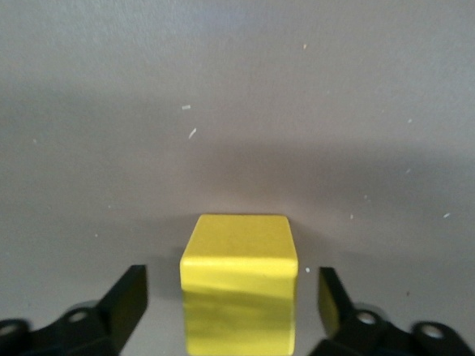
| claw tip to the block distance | 36 mm |
